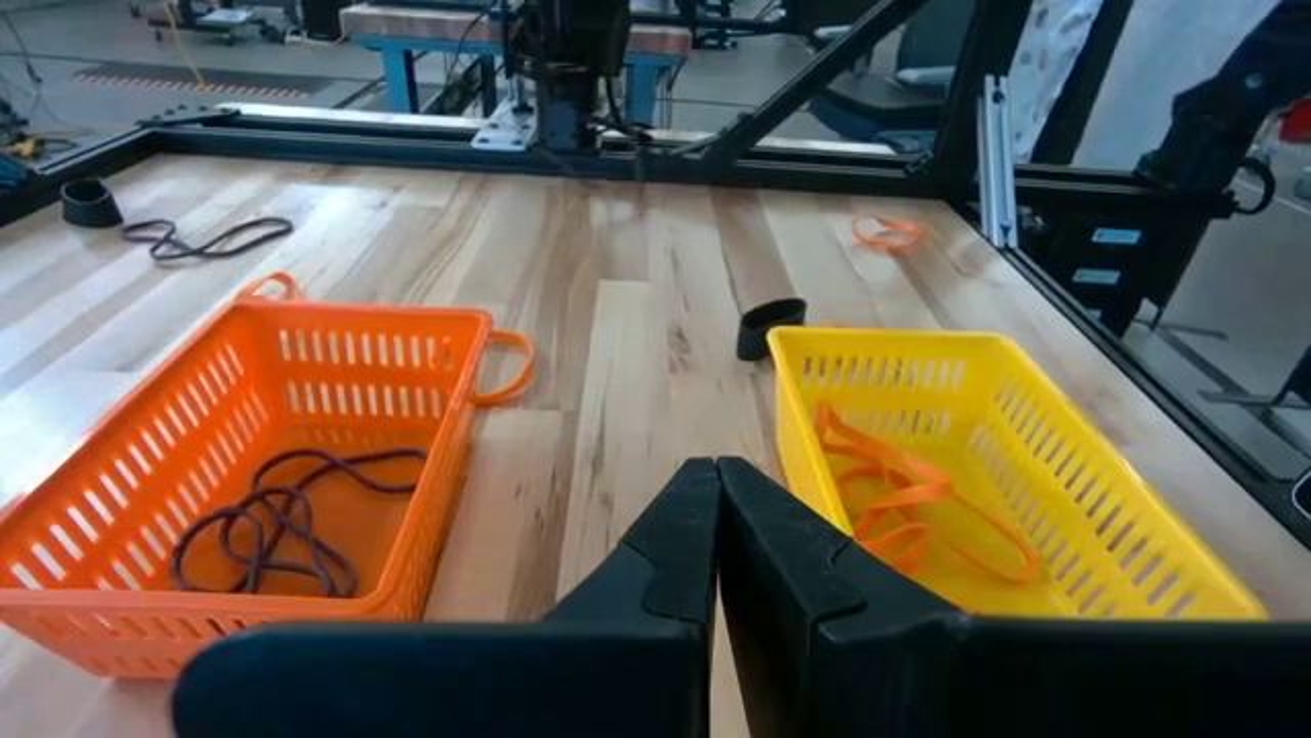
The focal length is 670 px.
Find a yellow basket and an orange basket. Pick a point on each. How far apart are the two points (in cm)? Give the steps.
Yellow basket: at (949, 392), depth: about 30.5 cm
Orange basket: at (298, 376), depth: about 29.1 cm
Gap in the image plane: about 29.3 cm
Depth gap = 30.5 - 29.1 = 1.4 cm
Straight-line distance = sqrt(gap in the image plane^2 + depth gap^2) = sqrt(29.3^2 + 1.4^2) = 29.3 cm
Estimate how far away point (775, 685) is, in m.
0.07
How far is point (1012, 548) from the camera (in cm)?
26.5
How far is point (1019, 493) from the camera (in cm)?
27.4
